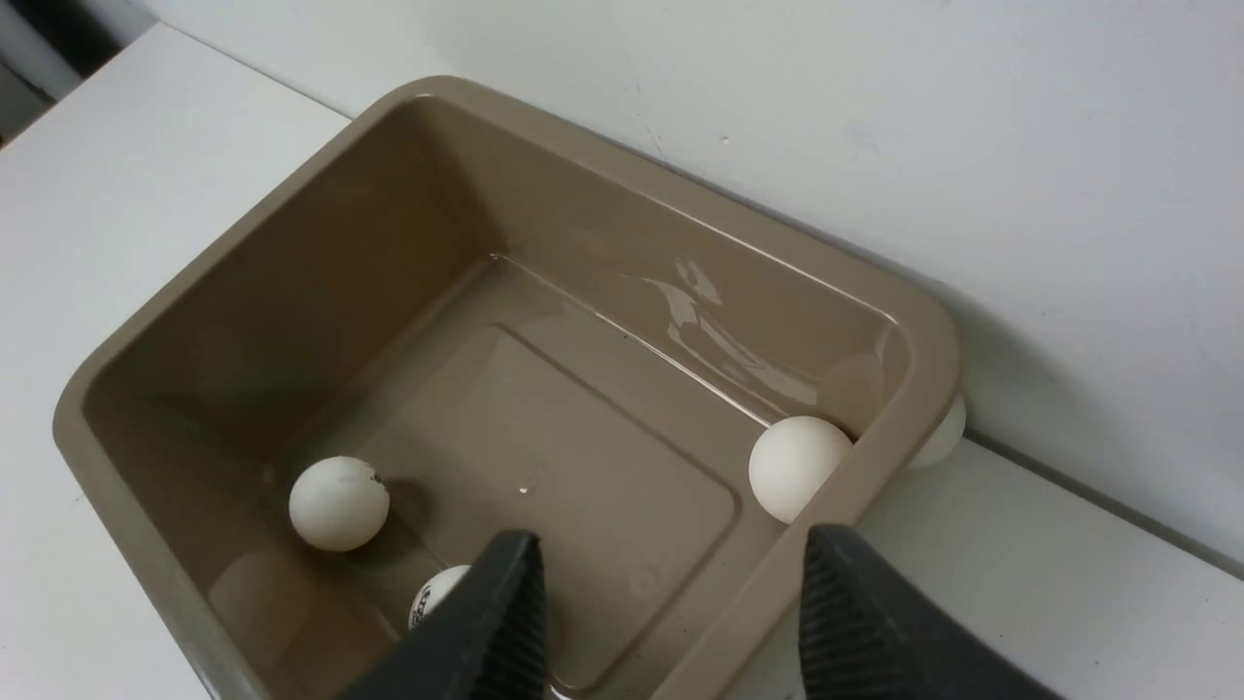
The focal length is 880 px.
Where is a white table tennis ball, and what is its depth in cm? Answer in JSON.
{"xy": [338, 497], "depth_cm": 35.7}
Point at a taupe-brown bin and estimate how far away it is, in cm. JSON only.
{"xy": [494, 314], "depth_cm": 43.9}
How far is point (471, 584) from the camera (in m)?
0.10
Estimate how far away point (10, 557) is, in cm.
44.9
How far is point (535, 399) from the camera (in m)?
0.40
